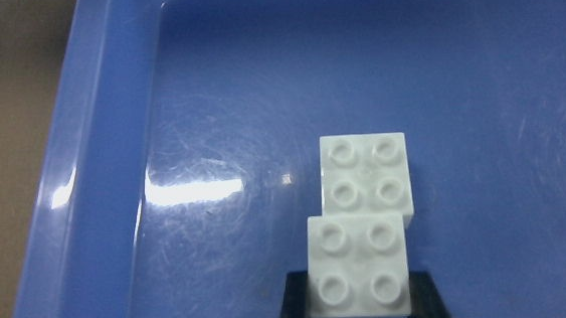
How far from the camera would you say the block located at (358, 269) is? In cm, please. ~14.7 cm
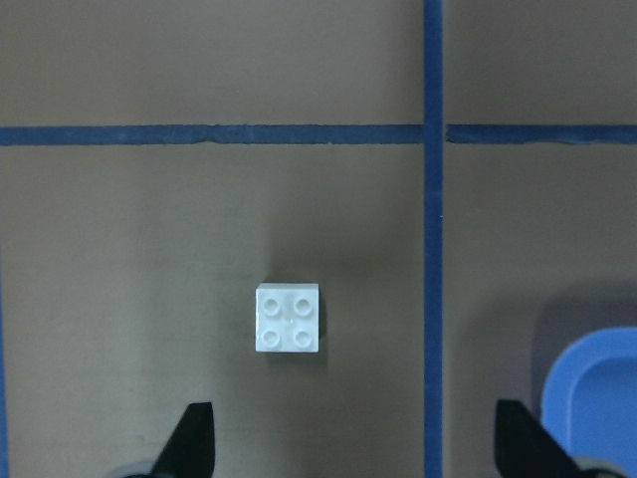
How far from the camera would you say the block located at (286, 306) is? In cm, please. ~23.8 cm
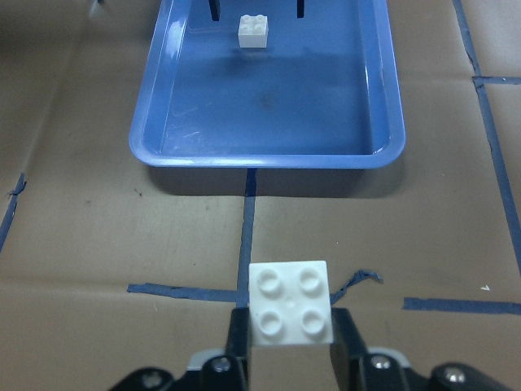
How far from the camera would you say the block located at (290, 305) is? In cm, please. ~14.7 cm
